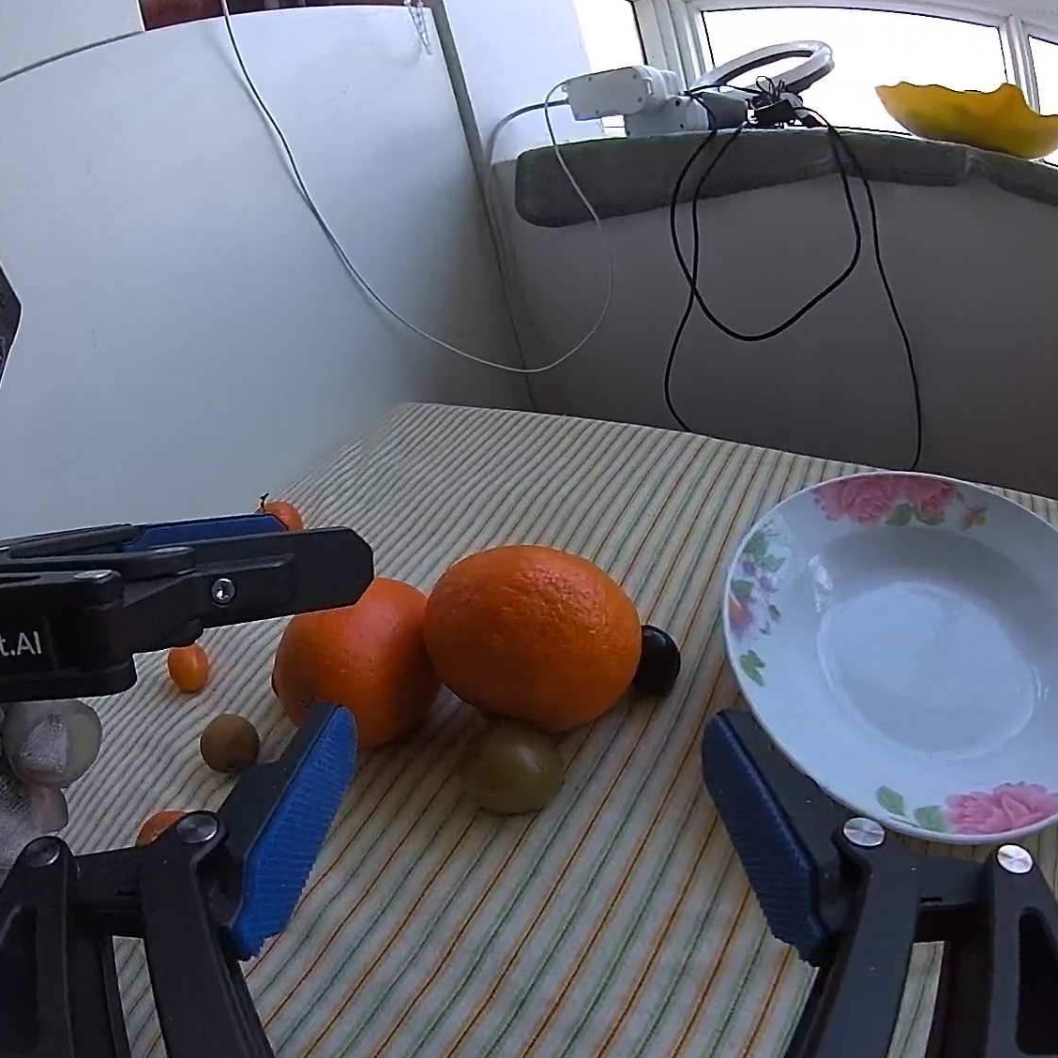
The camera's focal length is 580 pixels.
**Width of the big orange at column 532, row 633 please. (Unit: millimeters) Reply in plain English.**
roughly 71 mm

**Am I right that the green fruit at column 511, row 764 is wider than 70 mm?**
nope

**between the big orange at column 532, row 633 and the dark round fruit at column 657, row 672 which is further from camera
Reply in plain English.**
the dark round fruit

